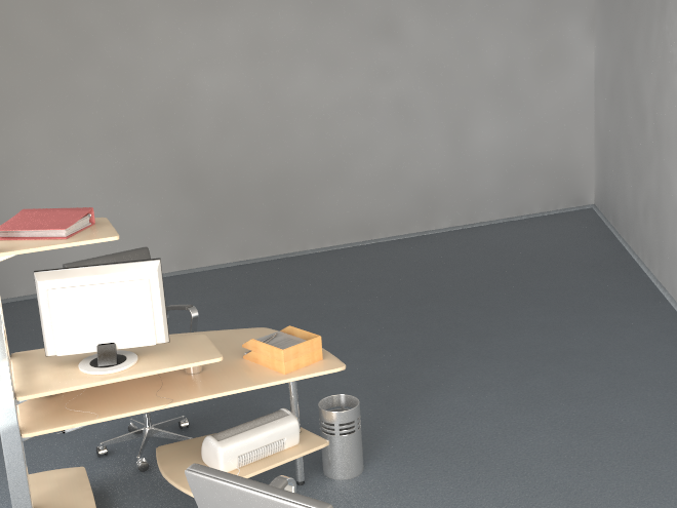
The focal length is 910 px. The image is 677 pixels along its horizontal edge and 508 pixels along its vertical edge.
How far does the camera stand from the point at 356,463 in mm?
4596

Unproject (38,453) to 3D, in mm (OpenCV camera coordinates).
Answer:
(-1667, 1104, 5099)

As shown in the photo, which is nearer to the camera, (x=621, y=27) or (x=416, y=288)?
(x=416, y=288)

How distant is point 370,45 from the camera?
28.4 feet

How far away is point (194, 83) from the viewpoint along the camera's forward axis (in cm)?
812

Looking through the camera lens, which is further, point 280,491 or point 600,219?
point 600,219

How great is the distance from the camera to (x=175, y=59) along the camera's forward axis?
26.3 ft

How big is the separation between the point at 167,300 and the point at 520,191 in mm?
4028

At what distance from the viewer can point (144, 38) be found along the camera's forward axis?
310 inches

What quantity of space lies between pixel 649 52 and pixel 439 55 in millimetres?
2327

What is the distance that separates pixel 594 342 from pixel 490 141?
3.67m

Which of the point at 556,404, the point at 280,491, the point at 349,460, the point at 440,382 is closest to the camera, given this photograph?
the point at 280,491

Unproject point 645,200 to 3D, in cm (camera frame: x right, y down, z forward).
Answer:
(256, -45, 757)

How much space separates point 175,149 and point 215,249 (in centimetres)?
102

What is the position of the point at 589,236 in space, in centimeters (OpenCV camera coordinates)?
(243, -17, 881)

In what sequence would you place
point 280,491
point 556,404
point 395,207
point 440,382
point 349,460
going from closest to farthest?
point 280,491
point 349,460
point 556,404
point 440,382
point 395,207

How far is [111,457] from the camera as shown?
4.99 m

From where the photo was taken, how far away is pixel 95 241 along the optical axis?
11.7 feet

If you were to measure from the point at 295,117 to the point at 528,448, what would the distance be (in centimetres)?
463

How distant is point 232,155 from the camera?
8.39 metres

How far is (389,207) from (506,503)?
5.10m

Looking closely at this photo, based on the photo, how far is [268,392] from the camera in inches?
224

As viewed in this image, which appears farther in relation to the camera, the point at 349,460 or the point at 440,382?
the point at 440,382
